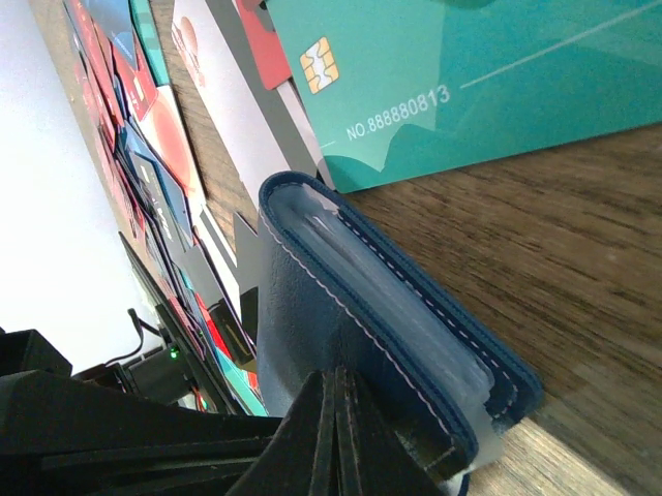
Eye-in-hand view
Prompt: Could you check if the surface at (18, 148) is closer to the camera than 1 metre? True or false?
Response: True

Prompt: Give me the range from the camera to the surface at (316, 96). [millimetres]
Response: Approx. 89 millimetres

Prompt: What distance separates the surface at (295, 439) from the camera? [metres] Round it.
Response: Approx. 0.06 metres

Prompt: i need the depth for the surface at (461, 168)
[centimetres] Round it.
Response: Approx. 7 centimetres

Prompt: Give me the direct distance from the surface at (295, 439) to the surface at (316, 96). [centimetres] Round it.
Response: Approx. 7 centimetres

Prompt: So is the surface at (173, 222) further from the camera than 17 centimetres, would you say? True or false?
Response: True

